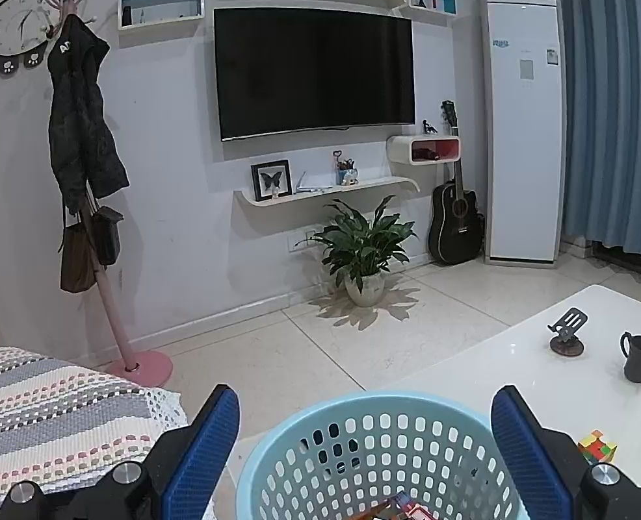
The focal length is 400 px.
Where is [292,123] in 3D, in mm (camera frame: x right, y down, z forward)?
(-145, -652, 1831)

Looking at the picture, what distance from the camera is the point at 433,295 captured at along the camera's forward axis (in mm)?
2080

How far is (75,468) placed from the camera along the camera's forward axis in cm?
25.6

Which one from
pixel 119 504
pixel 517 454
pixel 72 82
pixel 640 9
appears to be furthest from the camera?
pixel 640 9

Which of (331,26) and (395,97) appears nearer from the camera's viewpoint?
(331,26)

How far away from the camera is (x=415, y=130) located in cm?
222.2

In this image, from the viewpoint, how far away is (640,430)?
1.752ft

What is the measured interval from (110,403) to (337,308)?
1.74 metres

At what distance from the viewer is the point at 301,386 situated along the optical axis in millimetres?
1479

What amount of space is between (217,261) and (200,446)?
6.136 ft

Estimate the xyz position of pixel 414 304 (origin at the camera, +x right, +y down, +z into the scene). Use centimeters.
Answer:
(48.1, 22.5, 201.2)

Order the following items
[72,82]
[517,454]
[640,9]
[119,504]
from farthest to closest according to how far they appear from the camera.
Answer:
[640,9] → [72,82] → [517,454] → [119,504]

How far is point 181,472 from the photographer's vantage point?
7.7 centimetres

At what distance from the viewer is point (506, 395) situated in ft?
0.32

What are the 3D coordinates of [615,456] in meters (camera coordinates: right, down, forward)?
(0.517, 0.344, 0.503)

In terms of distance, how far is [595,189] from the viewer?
208.6 centimetres

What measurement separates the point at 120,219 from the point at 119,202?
206mm

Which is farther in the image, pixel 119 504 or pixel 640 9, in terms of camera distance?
pixel 640 9

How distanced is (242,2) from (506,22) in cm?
148.9

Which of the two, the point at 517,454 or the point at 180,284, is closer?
the point at 517,454

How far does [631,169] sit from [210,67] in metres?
2.41

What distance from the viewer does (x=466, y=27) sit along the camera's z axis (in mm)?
2183

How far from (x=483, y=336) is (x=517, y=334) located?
752mm
